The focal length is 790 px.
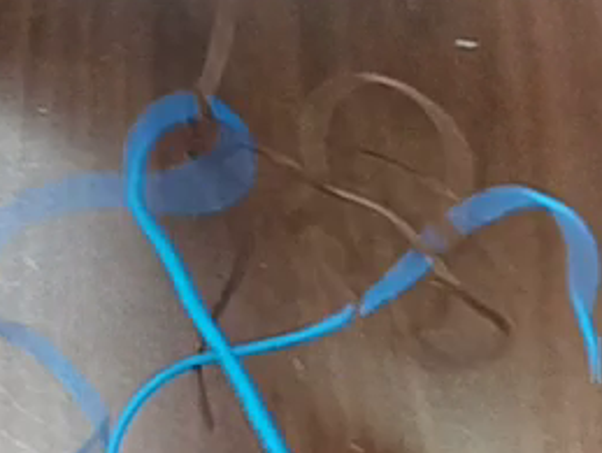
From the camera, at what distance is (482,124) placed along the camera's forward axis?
27.2 centimetres

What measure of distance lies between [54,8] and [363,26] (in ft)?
0.40

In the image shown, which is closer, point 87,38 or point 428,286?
point 428,286

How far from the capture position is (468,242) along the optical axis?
0.26m

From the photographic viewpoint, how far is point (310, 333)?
25.8cm

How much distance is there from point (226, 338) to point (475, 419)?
8.6cm

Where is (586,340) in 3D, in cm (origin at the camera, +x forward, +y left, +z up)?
(25.3, -9.6, -3.9)

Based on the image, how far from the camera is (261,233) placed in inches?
10.50

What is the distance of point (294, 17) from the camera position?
285mm

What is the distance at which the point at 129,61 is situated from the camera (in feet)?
0.93

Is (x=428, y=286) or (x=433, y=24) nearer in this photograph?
(x=428, y=286)

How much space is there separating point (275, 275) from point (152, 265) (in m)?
0.04

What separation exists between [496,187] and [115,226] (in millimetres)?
133

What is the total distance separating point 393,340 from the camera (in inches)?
10.09

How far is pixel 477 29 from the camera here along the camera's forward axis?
0.922 feet

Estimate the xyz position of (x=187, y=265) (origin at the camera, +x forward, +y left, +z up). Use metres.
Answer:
(0.265, 0.038, -0.013)

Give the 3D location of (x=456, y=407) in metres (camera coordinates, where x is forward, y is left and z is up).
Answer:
(0.250, -0.050, -0.059)

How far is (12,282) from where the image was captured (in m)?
0.27

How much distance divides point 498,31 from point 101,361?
0.606 ft

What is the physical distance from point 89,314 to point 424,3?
0.542ft
